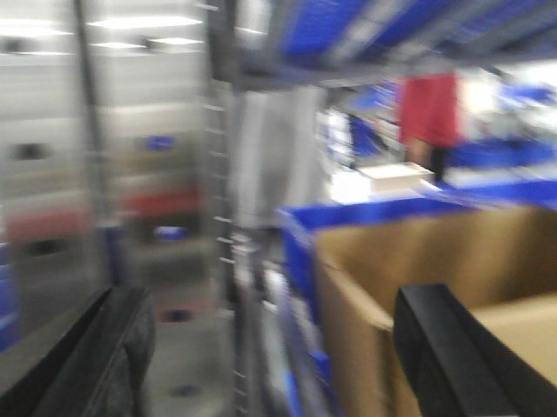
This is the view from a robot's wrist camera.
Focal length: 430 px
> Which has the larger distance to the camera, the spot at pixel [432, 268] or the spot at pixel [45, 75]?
spot at pixel [432, 268]
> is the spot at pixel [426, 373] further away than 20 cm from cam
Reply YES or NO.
NO
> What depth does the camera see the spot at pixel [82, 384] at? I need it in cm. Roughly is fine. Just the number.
8
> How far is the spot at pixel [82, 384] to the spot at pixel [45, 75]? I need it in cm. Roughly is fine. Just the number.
18
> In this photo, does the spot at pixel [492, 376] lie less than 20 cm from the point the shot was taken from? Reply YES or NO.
YES
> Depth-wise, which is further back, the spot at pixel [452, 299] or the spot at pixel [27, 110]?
spot at pixel [27, 110]
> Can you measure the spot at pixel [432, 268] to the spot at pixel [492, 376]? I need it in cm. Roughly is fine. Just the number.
56
